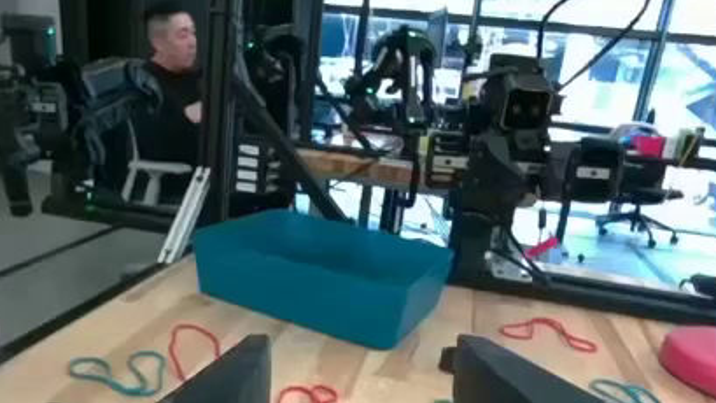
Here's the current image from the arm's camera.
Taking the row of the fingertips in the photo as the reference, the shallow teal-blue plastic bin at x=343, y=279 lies above it.
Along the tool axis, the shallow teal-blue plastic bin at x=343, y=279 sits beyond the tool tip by 40.3 centimeters.
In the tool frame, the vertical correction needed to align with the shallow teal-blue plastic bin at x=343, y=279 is 14.3 centimeters down.
